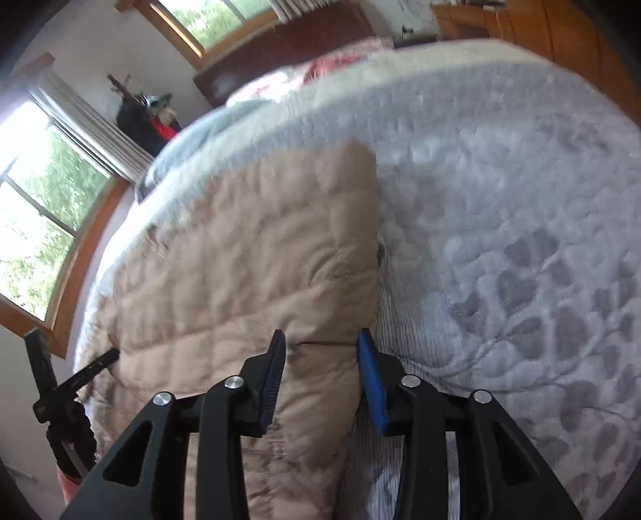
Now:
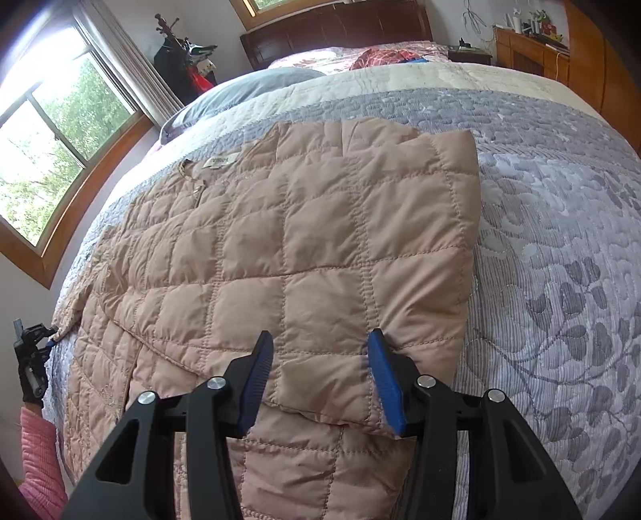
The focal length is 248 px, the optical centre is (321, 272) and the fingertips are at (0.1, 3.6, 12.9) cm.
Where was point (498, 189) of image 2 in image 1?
[413, 185]
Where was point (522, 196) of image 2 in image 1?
[442, 182]
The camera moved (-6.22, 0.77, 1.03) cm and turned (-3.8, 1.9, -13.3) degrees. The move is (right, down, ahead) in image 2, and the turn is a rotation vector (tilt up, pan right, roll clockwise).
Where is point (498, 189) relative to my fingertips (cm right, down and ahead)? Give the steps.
Match in image 1: (413, 185)
Lens distortion: too large to triangulate
Depth by eye ≈ 14.6 cm
Right of the camera ≈ 13.6 cm
Down from the camera ≈ -6.4 cm
Offset = (right, down, depth) - fingertips = (13.6, -6.4, 14.6) - (0.1, 3.6, 12.9) = (13.5, -10.0, 1.7) cm
Between the fingers? no
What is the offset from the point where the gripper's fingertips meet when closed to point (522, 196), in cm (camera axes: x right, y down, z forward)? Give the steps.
Match in image 1: (442, 182)
Lens distortion: too large to triangulate
Depth by eye ≈ 13.6 cm
Right of the camera ≈ 15.5 cm
Down from the camera ≈ -5.9 cm
Offset = (right, down, depth) - fingertips = (15.5, -5.9, 13.6) - (0.1, 3.6, 12.9) = (15.4, -9.5, 0.7) cm
Between the fingers? no
